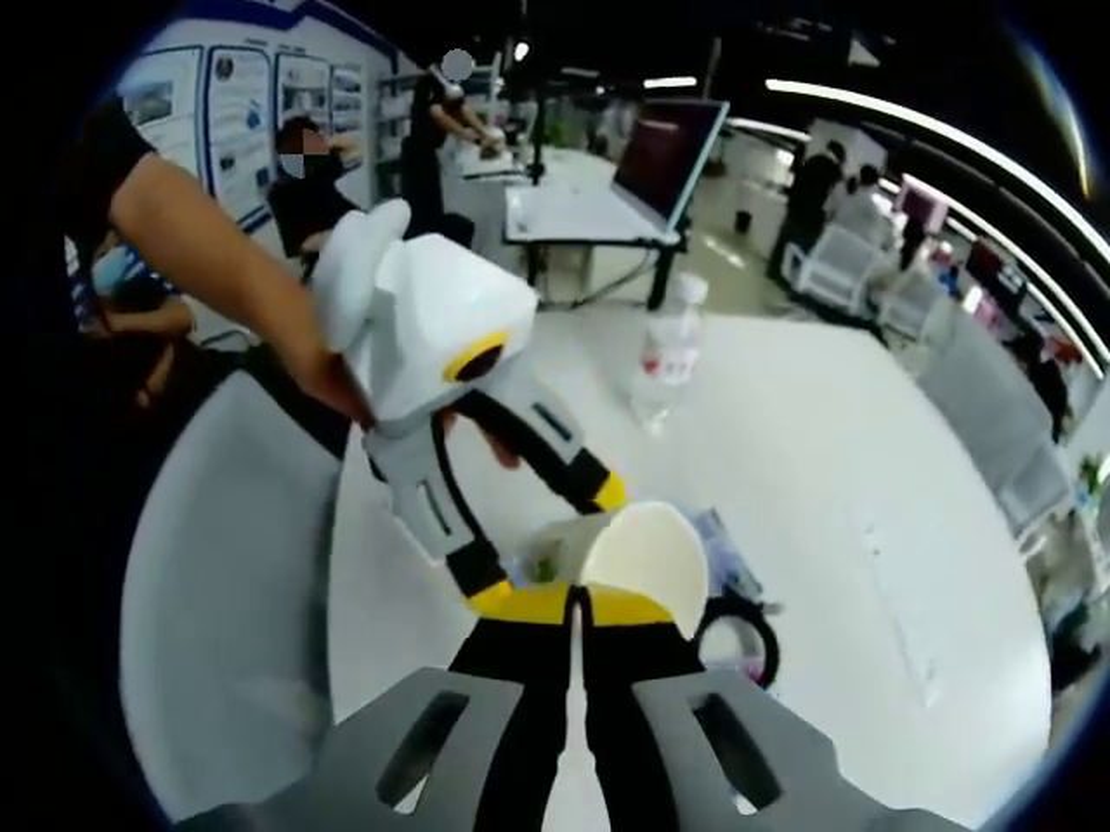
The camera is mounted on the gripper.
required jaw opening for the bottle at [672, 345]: 5.8 cm
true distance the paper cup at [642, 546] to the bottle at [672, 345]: 26.1 cm
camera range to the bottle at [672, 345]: 35.6 cm
